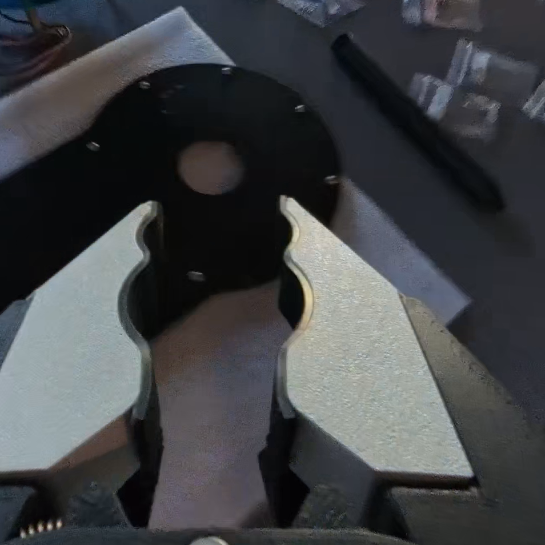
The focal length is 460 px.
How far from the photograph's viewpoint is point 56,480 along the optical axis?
62 mm

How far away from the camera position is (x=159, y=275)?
0.25m

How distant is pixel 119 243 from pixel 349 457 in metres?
0.07

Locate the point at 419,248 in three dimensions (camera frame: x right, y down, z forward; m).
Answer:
(0.087, -0.016, 0.293)

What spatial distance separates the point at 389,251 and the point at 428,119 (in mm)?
95

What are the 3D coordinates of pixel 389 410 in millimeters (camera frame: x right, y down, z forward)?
(18, 21, 75)

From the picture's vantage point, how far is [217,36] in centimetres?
32.2

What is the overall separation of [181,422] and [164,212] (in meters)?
0.12

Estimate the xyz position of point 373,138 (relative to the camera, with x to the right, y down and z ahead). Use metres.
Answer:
(0.066, -0.092, 0.314)

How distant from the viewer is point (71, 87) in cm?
28.5

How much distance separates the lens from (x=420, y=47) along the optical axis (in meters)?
0.35

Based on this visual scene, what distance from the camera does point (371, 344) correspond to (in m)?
0.09

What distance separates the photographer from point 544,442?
0.239 feet

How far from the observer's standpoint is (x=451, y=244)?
0.977ft

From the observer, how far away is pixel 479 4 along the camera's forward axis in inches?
14.68

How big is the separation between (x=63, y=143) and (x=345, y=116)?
18.7 cm
